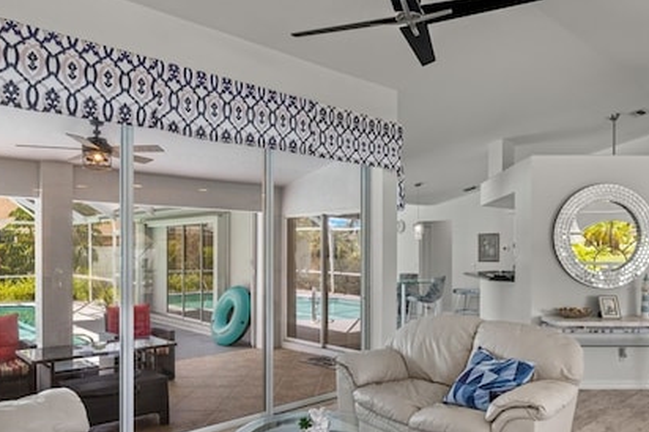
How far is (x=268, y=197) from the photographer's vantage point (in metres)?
4.40

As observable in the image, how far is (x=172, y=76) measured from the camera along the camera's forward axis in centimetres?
360

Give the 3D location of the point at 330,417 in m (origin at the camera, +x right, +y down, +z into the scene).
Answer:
(0.03, 1.14, 2.95)

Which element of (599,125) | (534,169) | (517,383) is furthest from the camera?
(599,125)

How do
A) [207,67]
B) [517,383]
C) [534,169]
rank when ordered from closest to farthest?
[517,383]
[207,67]
[534,169]

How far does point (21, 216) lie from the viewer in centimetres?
336

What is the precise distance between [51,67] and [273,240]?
79.2 inches

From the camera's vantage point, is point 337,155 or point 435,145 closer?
point 337,155

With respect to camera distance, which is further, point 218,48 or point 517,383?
point 218,48

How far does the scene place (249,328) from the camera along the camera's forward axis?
4.35 m

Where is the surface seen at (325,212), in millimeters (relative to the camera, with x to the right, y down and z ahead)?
(16, -28, 4976)

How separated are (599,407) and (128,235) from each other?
13.3 feet

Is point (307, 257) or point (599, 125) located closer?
point (307, 257)

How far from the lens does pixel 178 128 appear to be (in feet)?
11.9

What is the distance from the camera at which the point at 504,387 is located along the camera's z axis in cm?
291

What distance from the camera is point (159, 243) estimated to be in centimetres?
389

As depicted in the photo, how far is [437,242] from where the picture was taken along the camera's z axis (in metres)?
11.8

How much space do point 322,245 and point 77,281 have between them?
7.13ft

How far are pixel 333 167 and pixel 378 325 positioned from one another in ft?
5.12

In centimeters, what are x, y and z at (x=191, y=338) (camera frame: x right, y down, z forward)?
(-101, 94, 408)

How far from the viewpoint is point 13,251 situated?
3.31 metres

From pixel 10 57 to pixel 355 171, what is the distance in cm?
296

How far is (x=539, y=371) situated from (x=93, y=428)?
287 centimetres
